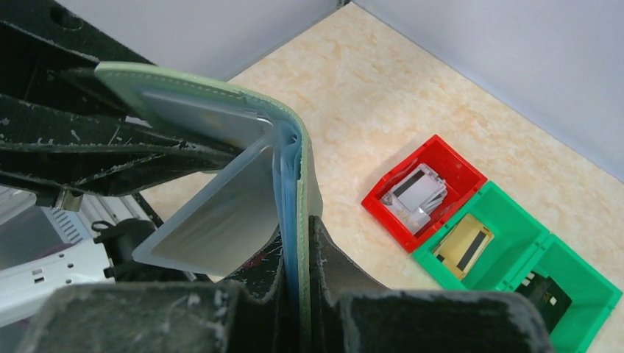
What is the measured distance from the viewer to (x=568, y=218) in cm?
59.8

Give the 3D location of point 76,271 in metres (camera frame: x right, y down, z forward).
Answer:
(-0.273, 0.108, 0.365)

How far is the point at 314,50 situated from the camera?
76.6 cm

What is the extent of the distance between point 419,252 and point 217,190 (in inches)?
17.99

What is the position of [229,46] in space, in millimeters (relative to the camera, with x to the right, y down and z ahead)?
(-186, -299, 717)

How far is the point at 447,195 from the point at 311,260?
0.561 m

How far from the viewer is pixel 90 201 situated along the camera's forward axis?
1.873ft

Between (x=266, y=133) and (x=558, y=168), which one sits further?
(x=558, y=168)

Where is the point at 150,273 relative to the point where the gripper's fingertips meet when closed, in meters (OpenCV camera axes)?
(-0.204, 0.102, 0.258)

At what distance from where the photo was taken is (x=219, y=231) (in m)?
0.153

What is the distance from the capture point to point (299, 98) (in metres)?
0.697

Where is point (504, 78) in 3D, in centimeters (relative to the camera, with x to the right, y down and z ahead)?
(42.8, -22.3, 70.1)

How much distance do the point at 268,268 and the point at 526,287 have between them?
1.880 feet

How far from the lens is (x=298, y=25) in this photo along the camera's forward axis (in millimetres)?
812

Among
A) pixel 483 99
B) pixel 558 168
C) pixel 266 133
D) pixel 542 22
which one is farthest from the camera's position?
pixel 483 99

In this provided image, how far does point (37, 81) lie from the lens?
0.129 m

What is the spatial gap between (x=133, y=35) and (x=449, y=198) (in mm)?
636

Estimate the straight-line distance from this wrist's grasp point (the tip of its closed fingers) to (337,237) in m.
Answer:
0.427

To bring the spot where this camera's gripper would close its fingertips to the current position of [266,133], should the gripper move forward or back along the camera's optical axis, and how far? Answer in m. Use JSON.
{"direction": "back", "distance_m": 0.031}

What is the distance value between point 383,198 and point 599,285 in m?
0.344

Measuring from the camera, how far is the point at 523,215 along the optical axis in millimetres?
514

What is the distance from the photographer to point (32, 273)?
35.0 centimetres

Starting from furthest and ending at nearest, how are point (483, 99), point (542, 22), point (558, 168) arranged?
point (483, 99)
point (558, 168)
point (542, 22)

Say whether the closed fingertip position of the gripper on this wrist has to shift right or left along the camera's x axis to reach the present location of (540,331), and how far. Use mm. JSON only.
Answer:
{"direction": "right", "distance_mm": 28}

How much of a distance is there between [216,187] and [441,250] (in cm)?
50.6

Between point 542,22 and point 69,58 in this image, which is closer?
point 69,58

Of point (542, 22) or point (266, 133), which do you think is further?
point (542, 22)
